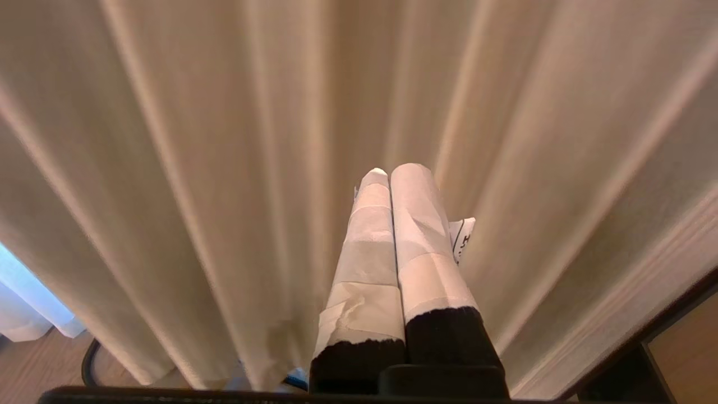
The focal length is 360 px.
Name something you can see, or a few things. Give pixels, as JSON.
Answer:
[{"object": "small paper tag", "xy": [463, 239]}, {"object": "drape", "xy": [213, 168]}]

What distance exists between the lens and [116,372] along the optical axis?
3.249 ft
